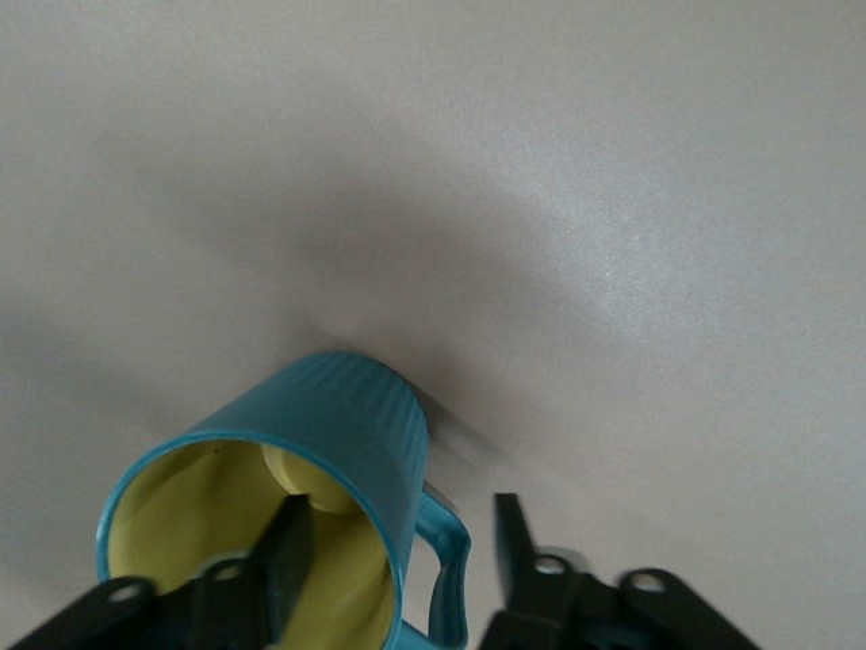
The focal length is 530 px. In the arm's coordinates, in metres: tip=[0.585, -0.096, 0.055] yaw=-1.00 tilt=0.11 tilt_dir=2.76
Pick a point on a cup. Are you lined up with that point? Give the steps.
Cup: pixel (332, 429)
Going straight down, the gripper lands at: (401, 516)
Offset right in the picture ~ -0.018 m
Offset up in the picture ~ 0.034 m
Picture right, in the arm's axes = (cos(yaw), sin(yaw)) = (cos(-1.00), sin(-1.00)) = (0.540, -0.841)
Picture up, in the arm's axes = (-sin(yaw), cos(yaw)) = (0.841, 0.540)
Move = offset right * picture right + offset up * picture up = -0.018 * (0.540, -0.841) + 0.034 * (0.841, 0.540) = (0.019, 0.033) m
Goal = tip + move = (0.585, -0.096) + (0.019, 0.033) = (0.604, -0.063) m
Distance to move = sqrt(0.019**2 + 0.033**2) = 0.038 m
Lined up (within 0.02 m)? 0.038 >= 0.02, so no
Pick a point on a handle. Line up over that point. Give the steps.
Handle: pixel (443, 531)
Going straight down, the gripper lands at: (401, 516)
Offset right in the picture ~ 0.008 m
Offset up in the picture ~ -0.035 m
Picture right, in the arm's axes = (cos(yaw), sin(yaw)) = (cos(-1.00), sin(-1.00)) = (0.540, -0.841)
Picture up, in the arm's axes = (-sin(yaw), cos(yaw)) = (0.841, 0.540)
Move = offset right * picture right + offset up * picture up = 0.008 * (0.540, -0.841) + (-0.035) * (0.841, 0.540) = (-0.025, -0.026) m
Goal = tip + move = (0.585, -0.096) + (-0.025, -0.026) = (0.560, -0.122) m
Distance to move = sqrt((-0.025)**2 + (-0.026)**2) = 0.036 m
Lined up before the move (within 0.02 m)? 0.036 >= 0.02, so no
